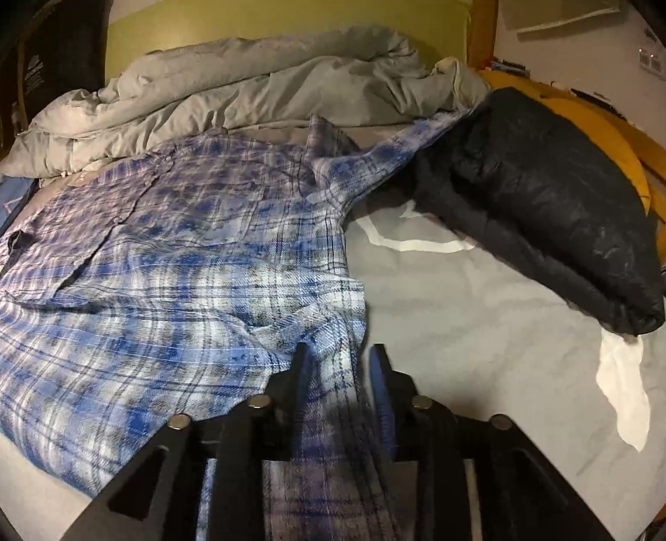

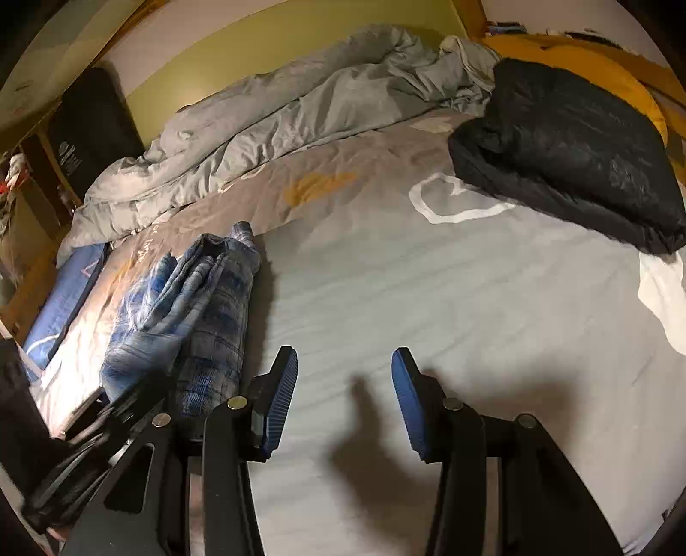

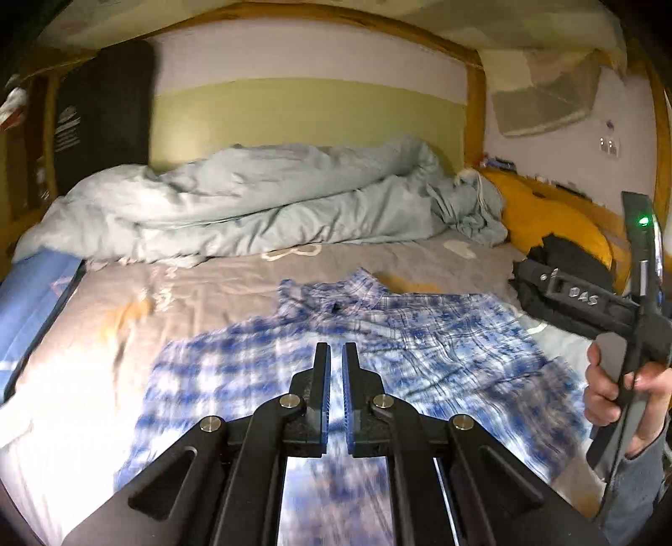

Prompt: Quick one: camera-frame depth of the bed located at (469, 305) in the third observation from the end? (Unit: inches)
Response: About 6.8 inches.

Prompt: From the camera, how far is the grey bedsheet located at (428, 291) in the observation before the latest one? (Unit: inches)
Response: About 7.9 inches.

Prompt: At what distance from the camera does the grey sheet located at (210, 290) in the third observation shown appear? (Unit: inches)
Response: About 19.7 inches.

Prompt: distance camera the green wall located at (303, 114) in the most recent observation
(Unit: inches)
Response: About 33.0 inches.

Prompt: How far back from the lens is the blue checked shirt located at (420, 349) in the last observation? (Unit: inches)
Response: About 13.6 inches.

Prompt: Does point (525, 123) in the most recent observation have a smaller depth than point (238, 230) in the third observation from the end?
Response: No.

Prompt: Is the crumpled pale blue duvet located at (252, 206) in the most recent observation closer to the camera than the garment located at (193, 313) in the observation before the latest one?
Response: No.

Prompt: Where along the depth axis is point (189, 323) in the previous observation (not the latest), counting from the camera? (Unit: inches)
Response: About 6.7 inches.

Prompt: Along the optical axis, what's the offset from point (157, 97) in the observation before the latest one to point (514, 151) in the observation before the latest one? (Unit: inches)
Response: About -18.9 inches.

